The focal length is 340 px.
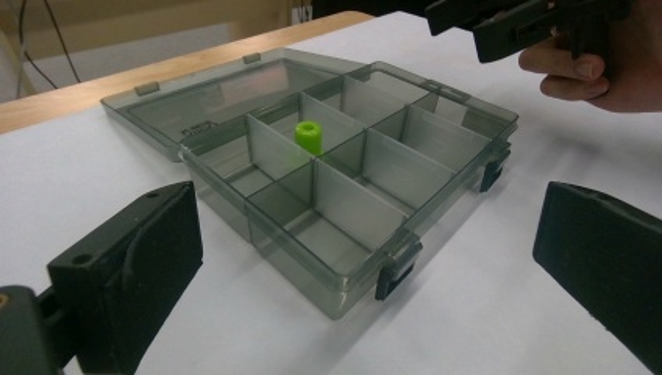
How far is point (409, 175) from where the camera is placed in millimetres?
215

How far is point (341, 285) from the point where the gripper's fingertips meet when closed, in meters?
0.046

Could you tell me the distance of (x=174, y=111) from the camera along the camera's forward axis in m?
0.291

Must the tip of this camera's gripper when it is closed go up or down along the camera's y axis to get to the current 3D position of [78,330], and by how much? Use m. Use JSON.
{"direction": "down", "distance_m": 0.022}

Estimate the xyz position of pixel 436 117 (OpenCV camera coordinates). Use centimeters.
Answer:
(7.4, -4.9, 23.9)

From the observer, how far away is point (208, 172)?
18.0 cm

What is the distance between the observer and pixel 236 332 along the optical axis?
15.9 cm

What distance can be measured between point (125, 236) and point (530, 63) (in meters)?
0.313

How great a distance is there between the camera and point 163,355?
14.9 cm

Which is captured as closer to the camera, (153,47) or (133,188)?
(133,188)

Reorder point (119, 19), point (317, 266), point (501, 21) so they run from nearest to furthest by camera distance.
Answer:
point (317, 266)
point (501, 21)
point (119, 19)

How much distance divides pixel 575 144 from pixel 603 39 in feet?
0.311

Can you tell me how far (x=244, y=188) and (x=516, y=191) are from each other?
195 millimetres

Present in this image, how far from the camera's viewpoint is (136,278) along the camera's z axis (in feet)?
0.210

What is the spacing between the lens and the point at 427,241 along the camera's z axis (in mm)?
207

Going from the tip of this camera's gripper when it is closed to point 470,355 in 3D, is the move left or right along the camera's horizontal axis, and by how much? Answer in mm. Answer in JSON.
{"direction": "right", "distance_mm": 55}

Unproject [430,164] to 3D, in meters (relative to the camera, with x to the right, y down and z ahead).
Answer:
(0.059, -0.014, 0.201)

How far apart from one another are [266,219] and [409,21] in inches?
19.64

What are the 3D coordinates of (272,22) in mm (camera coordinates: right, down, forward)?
(-303, -856, 1751)

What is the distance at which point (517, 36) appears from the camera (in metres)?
0.191

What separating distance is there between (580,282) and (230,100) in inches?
11.76

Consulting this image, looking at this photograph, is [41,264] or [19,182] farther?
[19,182]

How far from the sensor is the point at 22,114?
31.8 centimetres

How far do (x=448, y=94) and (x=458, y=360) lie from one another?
19.9 cm

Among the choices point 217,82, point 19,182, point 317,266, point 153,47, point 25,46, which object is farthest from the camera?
point 153,47

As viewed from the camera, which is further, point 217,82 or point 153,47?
point 153,47

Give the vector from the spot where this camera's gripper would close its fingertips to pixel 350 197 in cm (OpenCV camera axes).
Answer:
(0.1, 0.4, 7.5)
